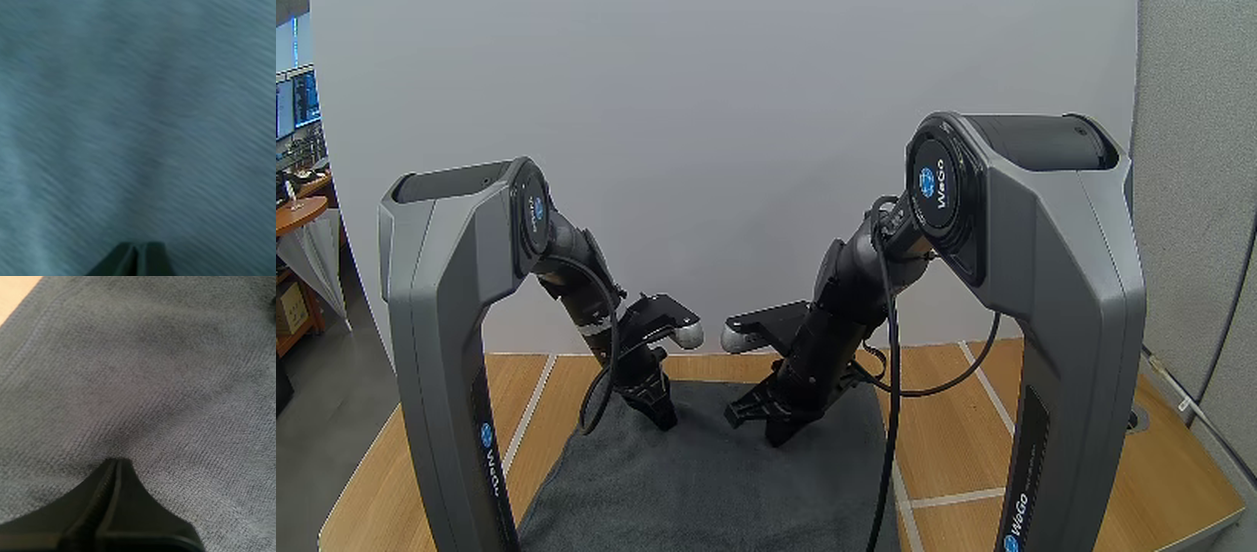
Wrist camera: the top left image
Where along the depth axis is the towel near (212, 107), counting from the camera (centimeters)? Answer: 13.3 cm
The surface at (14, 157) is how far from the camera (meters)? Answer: 0.150 m
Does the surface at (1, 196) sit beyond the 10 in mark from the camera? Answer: No
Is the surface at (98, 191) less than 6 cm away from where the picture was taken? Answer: No
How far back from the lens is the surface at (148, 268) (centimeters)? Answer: 9.5 cm
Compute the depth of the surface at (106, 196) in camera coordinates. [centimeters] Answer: 13.9 cm
